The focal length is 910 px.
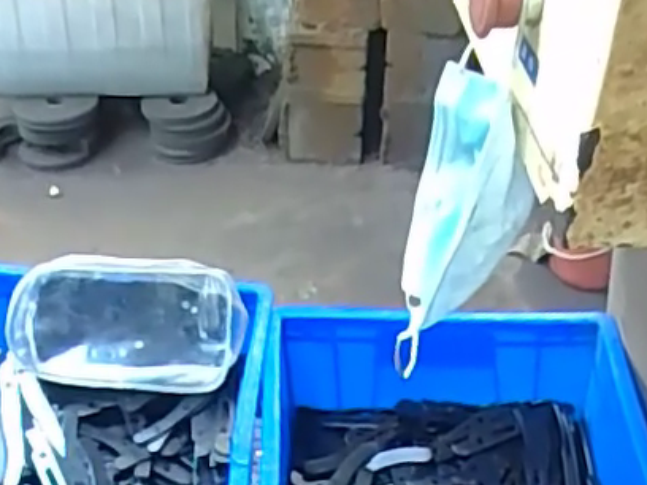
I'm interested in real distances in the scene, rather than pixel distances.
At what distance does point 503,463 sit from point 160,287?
0.335 m

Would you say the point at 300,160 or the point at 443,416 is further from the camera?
the point at 300,160

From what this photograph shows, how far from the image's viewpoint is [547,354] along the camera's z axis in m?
0.809

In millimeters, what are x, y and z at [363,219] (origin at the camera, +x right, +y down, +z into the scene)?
(96, -54, 2156)

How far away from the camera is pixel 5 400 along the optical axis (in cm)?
78.9

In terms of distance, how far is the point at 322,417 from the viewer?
859mm

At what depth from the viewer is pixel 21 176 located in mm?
2262

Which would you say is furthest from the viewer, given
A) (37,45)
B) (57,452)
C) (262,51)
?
(262,51)

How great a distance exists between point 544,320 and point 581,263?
130.7 cm

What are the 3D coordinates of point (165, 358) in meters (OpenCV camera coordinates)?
(-0.139, 0.103, 0.799)

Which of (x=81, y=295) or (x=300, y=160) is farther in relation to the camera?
(x=300, y=160)

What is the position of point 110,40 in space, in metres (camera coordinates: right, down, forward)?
(-0.488, -0.463, 2.065)

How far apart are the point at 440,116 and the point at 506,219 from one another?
0.259ft

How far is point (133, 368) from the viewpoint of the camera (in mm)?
797

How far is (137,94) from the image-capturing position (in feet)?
7.259

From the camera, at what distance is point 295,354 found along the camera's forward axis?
2.732 feet

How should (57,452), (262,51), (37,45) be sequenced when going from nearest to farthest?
1. (57,452)
2. (37,45)
3. (262,51)

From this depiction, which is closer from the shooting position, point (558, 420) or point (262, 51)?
point (558, 420)

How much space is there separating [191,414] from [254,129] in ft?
5.363

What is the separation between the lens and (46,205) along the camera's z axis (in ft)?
7.392

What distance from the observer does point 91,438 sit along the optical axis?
789 mm

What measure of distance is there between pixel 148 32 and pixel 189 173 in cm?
37.5

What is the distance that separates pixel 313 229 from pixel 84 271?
141.4 centimetres
